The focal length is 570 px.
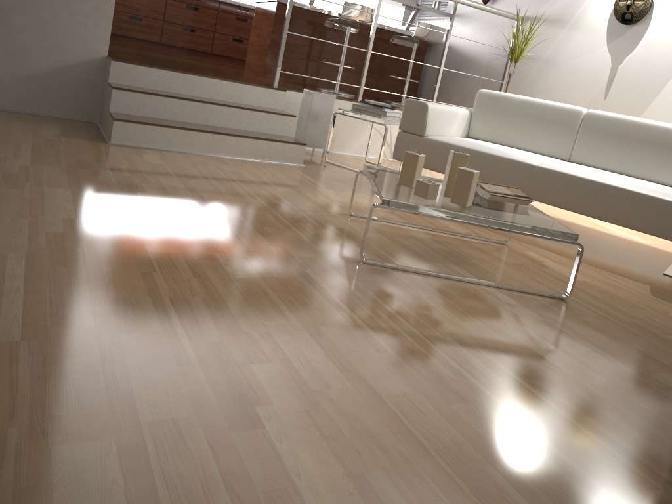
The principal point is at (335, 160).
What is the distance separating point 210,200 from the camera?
8.14 feet

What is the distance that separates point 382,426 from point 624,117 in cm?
295

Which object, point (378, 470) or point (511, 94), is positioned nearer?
point (378, 470)

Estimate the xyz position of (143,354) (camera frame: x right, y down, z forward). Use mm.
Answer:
(-397, 400, 1185)

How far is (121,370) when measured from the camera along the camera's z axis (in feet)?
3.65

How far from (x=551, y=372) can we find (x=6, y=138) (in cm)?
267

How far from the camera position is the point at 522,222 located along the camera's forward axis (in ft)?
6.81

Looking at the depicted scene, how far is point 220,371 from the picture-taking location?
1.18 metres

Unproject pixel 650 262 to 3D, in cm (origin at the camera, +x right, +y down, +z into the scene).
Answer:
(165, 54, 303)

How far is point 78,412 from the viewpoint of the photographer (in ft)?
3.18

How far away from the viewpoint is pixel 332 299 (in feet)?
5.48

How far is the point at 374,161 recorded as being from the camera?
15.4ft

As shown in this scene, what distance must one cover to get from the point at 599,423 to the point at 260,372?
76 cm

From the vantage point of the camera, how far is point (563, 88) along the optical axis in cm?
485

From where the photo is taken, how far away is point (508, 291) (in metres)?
2.08

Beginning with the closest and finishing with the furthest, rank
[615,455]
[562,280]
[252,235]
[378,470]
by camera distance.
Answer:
[378,470] → [615,455] → [252,235] → [562,280]

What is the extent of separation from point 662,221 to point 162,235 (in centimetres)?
226

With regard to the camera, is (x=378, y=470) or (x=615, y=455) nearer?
(x=378, y=470)

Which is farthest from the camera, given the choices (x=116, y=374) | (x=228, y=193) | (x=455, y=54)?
(x=455, y=54)

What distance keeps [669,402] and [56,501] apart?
140 centimetres

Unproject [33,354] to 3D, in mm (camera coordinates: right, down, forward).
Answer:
(-581, 374, 1105)

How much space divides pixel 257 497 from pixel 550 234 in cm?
151

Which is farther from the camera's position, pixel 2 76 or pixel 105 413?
pixel 2 76
